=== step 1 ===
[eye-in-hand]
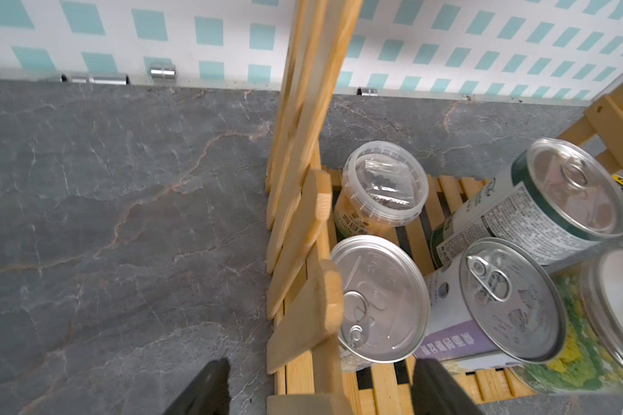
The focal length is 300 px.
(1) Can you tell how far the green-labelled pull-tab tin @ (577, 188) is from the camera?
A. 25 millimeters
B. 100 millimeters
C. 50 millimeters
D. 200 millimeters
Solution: D
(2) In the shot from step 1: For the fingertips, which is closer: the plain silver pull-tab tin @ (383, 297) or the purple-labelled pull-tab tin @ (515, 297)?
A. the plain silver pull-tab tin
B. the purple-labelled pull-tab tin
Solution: A
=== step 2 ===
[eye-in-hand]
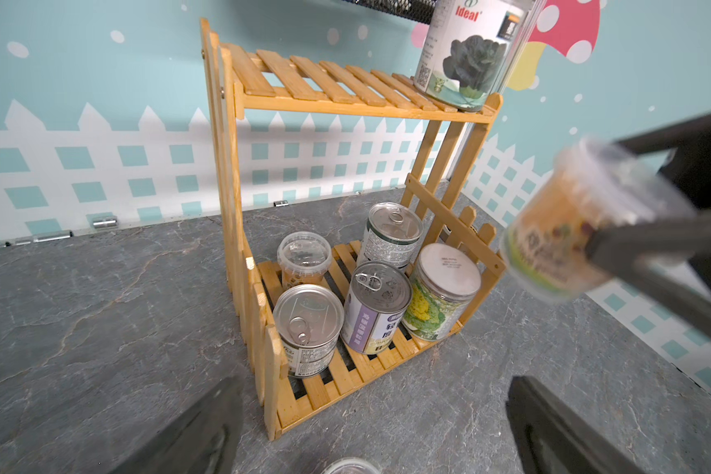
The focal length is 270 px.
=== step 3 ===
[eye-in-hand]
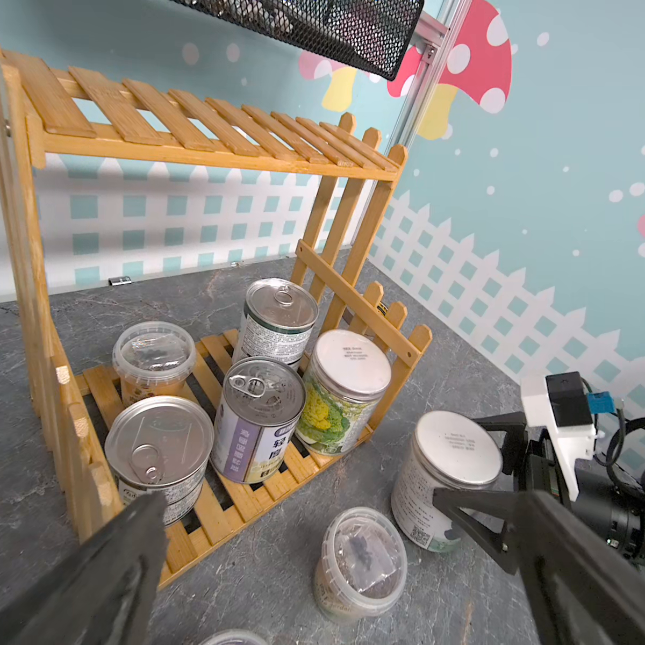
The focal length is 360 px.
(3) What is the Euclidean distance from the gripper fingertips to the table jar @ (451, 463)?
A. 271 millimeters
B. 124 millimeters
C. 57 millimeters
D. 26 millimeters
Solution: A
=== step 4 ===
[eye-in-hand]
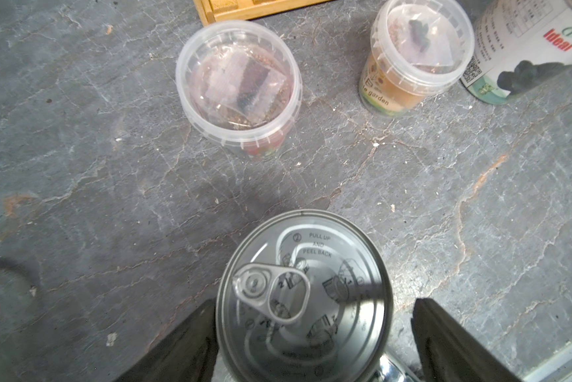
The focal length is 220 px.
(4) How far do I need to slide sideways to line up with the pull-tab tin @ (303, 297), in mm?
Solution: left: 5 millimeters
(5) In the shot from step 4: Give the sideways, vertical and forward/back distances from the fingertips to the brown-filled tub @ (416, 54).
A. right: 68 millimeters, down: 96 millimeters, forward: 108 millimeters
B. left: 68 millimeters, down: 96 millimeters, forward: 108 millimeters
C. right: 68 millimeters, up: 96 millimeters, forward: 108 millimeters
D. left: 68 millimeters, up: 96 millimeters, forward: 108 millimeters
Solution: C
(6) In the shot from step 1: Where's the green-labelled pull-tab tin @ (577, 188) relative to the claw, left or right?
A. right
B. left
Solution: A
